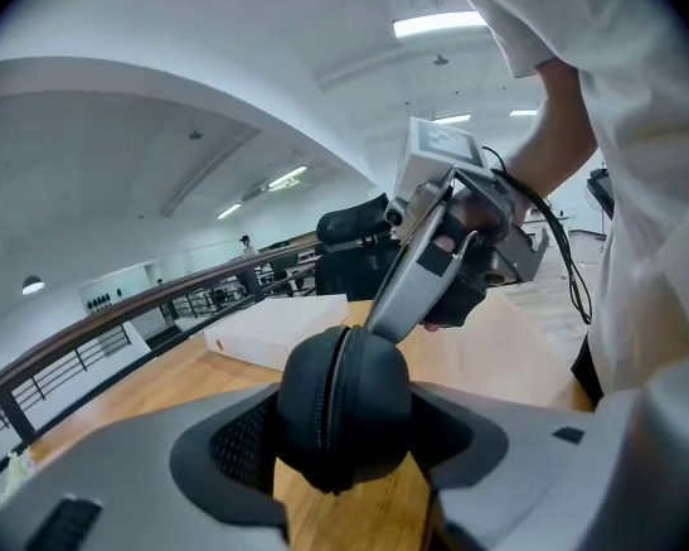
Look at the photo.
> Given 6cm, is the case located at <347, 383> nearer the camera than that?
Nope.
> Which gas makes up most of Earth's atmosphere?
Nitrogen
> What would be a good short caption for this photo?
Gripping a rounded black item indoors
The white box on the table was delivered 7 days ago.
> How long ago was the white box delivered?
7 days ago
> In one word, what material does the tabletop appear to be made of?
Wood
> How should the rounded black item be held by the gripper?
Grip it firmly from both sides without squeezing hard enough to crush it.
